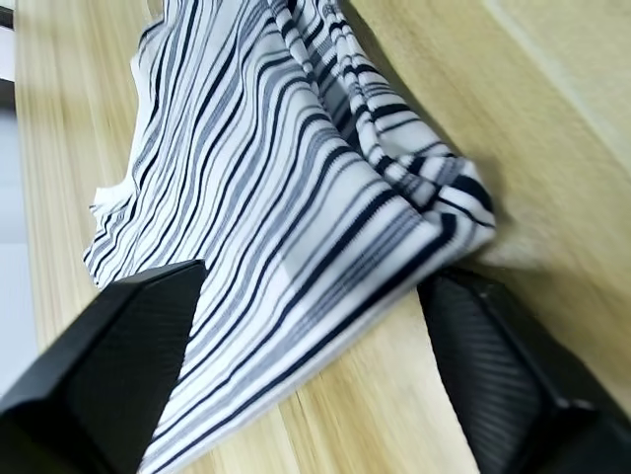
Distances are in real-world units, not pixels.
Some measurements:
distance point column 154, row 290 and point column 347, row 412
No need to be exact.
9 cm

distance point column 534, row 112 and point column 162, row 455
No need to be exact.
26 cm

distance point column 172, row 108 and point column 363, row 259
No need to be exact.
18 cm

Which one's nearer, point column 172, row 108 or point column 534, row 112?
point column 534, row 112

